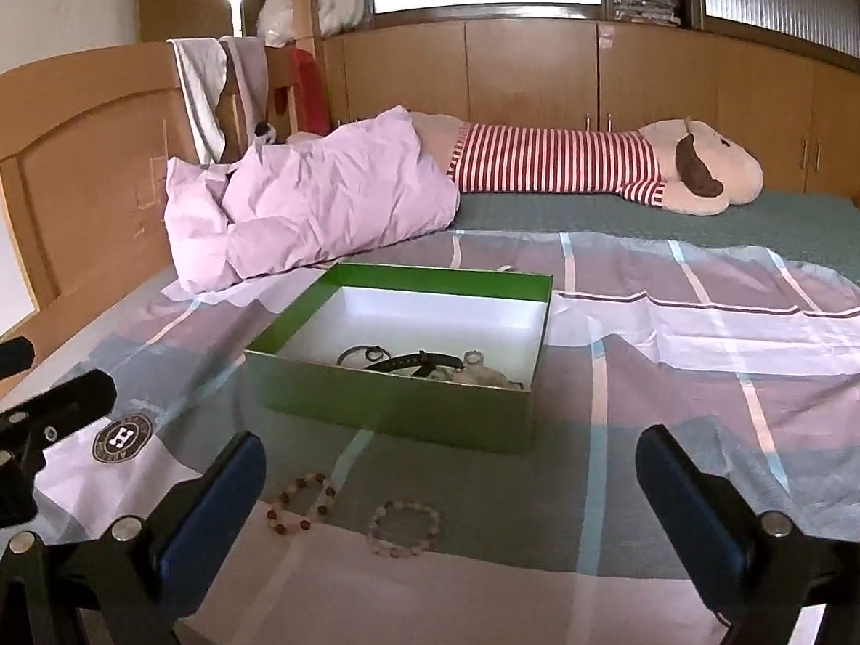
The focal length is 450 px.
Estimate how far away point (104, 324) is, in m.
0.575
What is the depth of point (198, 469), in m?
0.349
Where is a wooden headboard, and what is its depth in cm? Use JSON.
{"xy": [111, 148], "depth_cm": 56.1}
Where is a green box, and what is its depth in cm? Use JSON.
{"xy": [402, 309], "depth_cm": 56.7}
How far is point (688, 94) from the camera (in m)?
1.092
